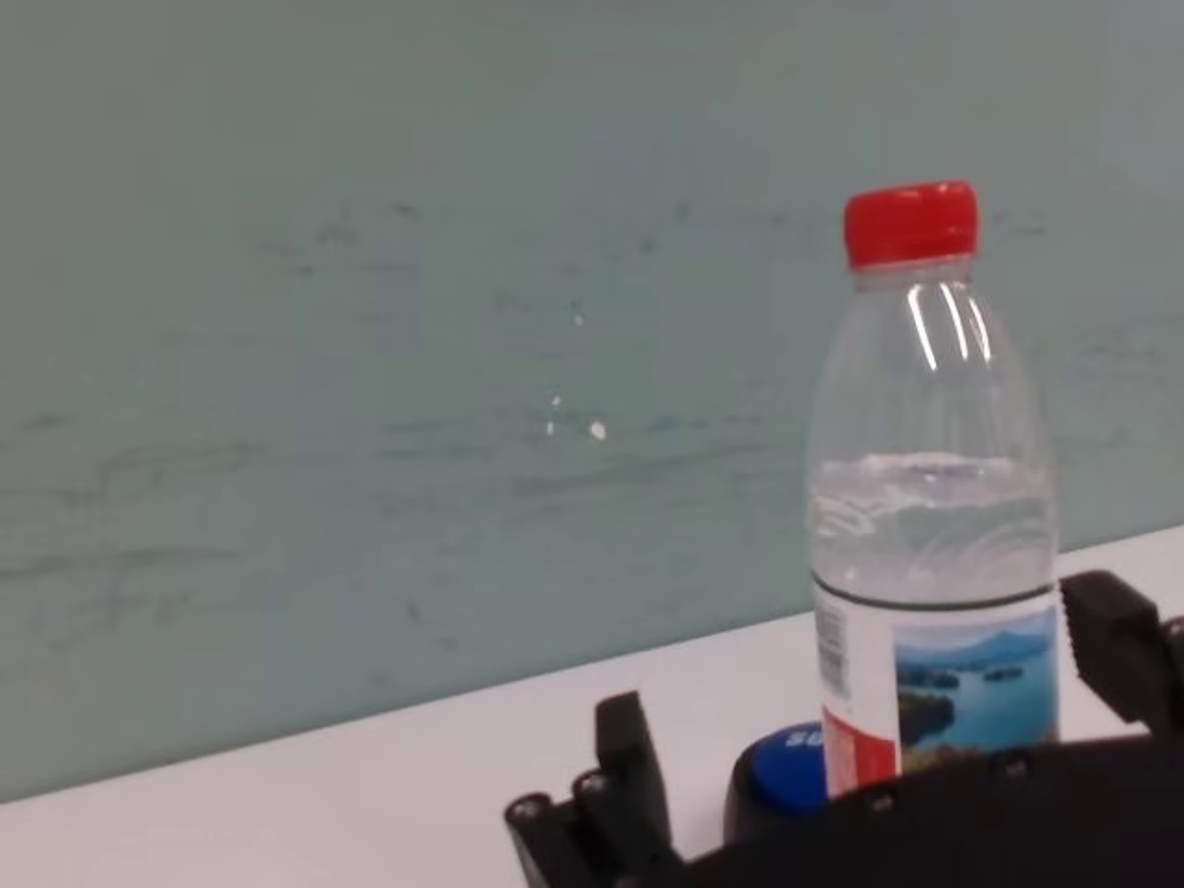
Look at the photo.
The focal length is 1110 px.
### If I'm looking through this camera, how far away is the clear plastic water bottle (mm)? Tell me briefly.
I'd say 269mm.

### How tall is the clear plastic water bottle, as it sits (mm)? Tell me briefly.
It's 226mm tall.

